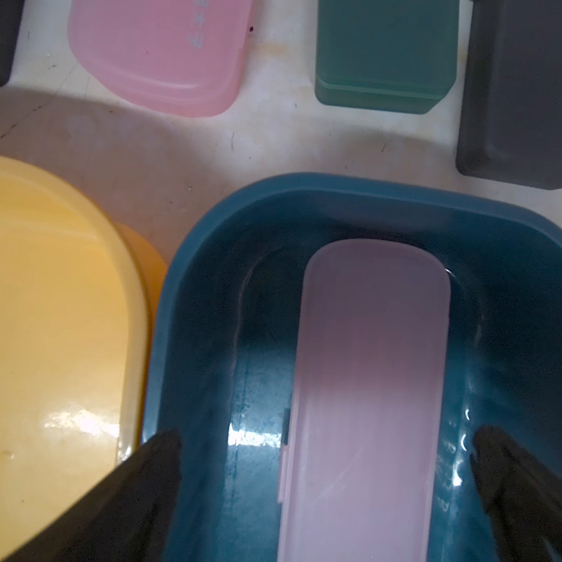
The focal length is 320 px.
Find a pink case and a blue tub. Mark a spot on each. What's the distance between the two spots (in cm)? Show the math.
Pink case: pixel (359, 449), depth: about 15.9 cm
Blue tub: pixel (528, 361), depth: about 15.5 cm
Offset in the image plane: about 9.3 cm
Depth offset = 15.9 - 15.5 = 0.4 cm
Straight-line distance = sqrt(offset in the image plane^2 + depth offset^2) = sqrt(9.3^2 + 0.4^2) = 9.3 cm
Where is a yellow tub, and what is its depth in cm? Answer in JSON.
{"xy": [16, 293], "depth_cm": 15.5}
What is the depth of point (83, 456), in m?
0.159
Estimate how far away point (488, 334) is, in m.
0.176
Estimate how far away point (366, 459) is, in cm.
15.9
